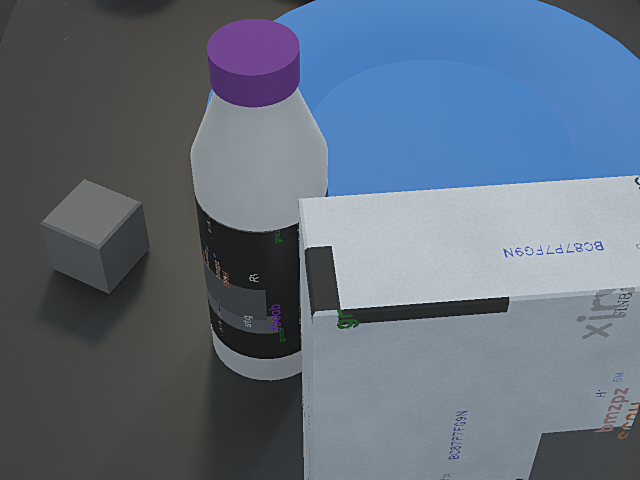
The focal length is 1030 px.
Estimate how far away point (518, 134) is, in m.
0.53
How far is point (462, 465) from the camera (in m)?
0.29
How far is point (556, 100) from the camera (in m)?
0.54
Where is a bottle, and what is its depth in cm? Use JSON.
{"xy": [255, 195], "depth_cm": 35.0}
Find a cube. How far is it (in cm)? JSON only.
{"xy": [96, 235], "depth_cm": 44.1}
